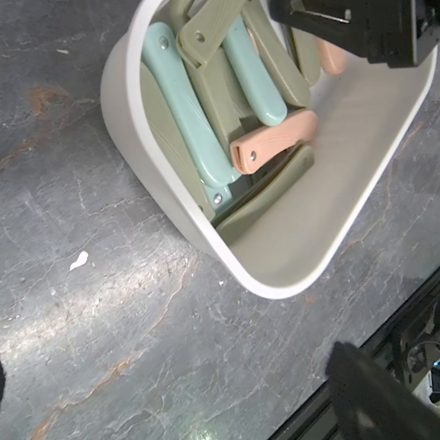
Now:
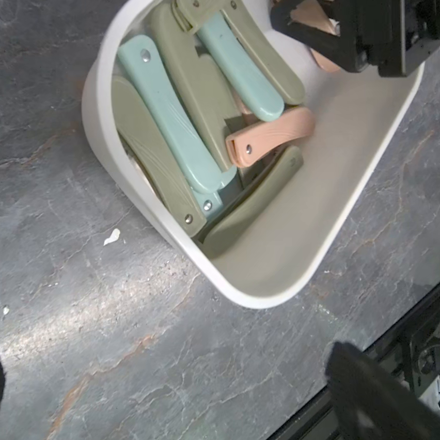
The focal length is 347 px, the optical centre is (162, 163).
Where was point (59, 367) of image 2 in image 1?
[25, 404]
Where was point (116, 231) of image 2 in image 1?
[84, 254]
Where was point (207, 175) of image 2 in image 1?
moved
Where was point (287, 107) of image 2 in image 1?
moved
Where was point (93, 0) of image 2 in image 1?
[47, 2]
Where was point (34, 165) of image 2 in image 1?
out of view
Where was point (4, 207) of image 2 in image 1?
out of view
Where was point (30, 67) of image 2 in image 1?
out of view
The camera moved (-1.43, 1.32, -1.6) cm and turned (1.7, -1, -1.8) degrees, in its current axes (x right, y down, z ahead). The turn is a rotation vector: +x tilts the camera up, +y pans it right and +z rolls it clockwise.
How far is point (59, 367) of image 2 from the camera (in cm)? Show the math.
Same point in image 1: (25, 404)
Lens distortion: small, but non-square pixels can throw off triangulation
Estimated depth ≈ 19.0 cm
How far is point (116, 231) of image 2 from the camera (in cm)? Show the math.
Same point in image 1: (84, 254)
Lens distortion: small, but non-square pixels can throw off triangulation
Estimated depth ≈ 20.5 cm
